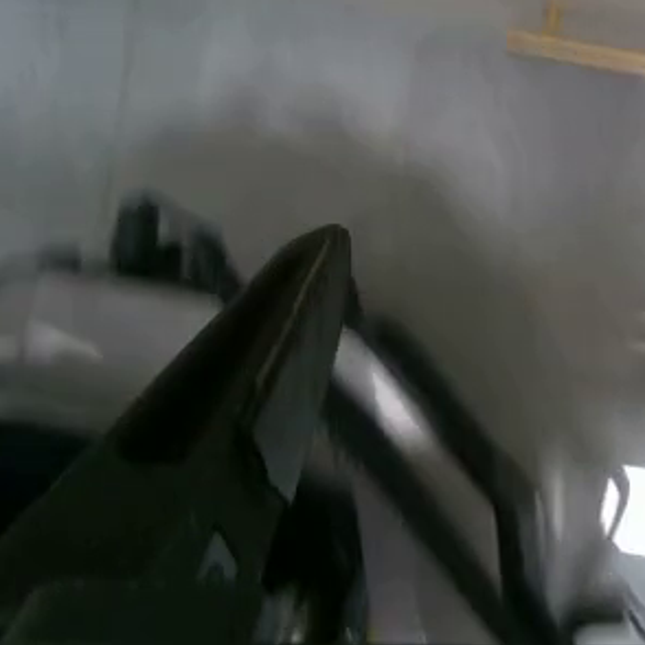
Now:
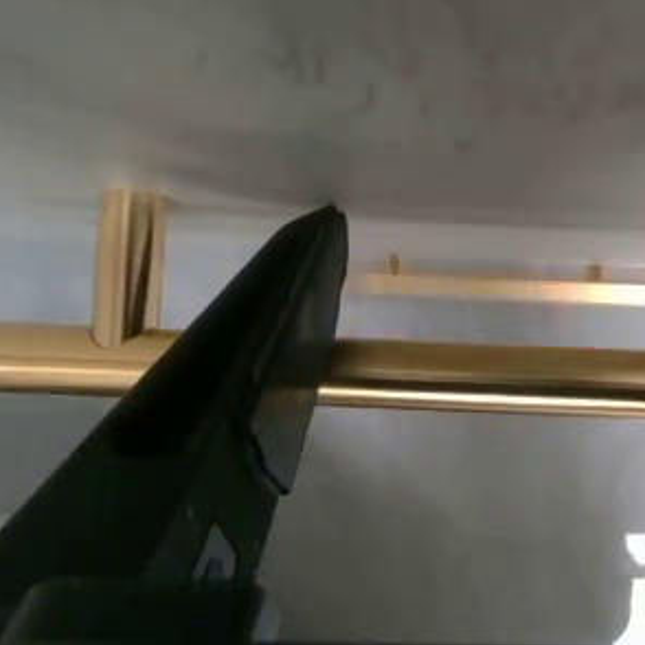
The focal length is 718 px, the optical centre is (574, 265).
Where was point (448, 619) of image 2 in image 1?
[541, 372]
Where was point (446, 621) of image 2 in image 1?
[539, 374]
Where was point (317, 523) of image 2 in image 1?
[451, 281]
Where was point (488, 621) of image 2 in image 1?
[572, 379]
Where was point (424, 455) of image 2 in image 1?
[540, 239]
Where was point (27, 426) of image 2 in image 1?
[248, 174]
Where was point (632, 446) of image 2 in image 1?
out of view
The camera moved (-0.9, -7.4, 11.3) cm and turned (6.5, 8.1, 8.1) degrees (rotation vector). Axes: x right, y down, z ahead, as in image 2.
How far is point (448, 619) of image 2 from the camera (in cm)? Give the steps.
Same point in image 1: (541, 372)
Lens distortion: small
Corrected for the turn = (541, 372) rotated by (-6.5, -8.1, -8.1) degrees = (458, 470)
Parallax in y = 470 - 619 = -149 px
Pixels from centre = 470 - 265 = 205 px
Depth = (focal length * move down - pixels from centre * move ahead) / parallax = (718 * (-7.4) - 205 * 11.3) / (-149) = (-5313.2 - 2316.5) / (-149) = -7629.7 / (-149) = 51.2 cm
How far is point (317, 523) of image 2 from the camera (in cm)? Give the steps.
Same point in image 1: (451, 281)
Lens distortion: small
Corrected for the turn = (451, 281) rotated by (-6.5, -8.1, -8.1) degrees = (351, 390)
Parallax in y = 390 - 523 = -133 px
Pixels from centre = 390 - 265 = 125 px
Depth = (focal length * move down - pixels from centre * move ahead) / parallax = (718 * (-7.4) - 125 * 11.3) / (-133) = (-5313.2 - 1412.5) / (-133) = -6725.7 / (-133) = 50.6 cm
